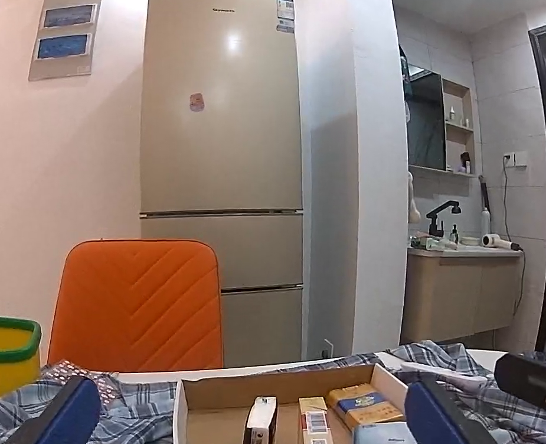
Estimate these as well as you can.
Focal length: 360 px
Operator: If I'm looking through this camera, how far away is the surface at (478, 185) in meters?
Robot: 2.07
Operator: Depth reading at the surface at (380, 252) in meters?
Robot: 1.37
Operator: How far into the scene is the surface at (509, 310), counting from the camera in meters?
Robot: 1.63
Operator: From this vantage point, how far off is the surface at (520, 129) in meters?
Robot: 1.76
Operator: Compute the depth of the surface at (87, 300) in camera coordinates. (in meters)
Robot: 0.65
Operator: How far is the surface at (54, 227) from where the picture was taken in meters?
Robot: 1.42
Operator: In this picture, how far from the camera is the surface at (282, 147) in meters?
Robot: 1.17
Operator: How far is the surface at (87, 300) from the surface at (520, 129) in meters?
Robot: 2.30
